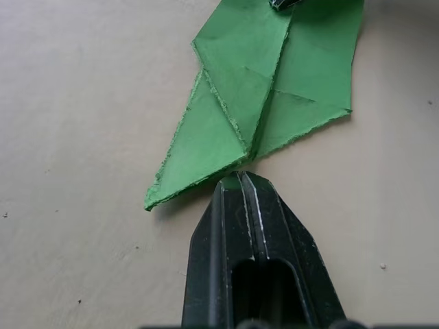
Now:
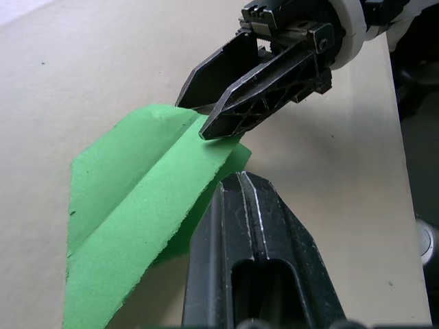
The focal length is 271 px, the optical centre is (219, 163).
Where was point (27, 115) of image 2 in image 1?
out of view
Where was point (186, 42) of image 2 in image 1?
out of view
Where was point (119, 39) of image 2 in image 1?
out of view
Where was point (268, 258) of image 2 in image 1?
on the gripper
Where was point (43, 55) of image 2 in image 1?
out of view
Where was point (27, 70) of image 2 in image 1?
out of view
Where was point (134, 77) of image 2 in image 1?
out of view
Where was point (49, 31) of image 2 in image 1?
out of view
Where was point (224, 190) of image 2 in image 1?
on the gripper
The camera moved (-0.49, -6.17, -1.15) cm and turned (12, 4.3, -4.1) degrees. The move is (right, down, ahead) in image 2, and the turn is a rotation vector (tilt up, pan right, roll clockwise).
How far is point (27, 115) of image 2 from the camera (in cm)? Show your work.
Same point in image 1: out of view, so can't triangulate
Estimated depth ≈ 16.6 cm
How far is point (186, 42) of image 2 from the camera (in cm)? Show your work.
Same point in image 1: out of view, so can't triangulate
Estimated depth ≈ 24.9 cm
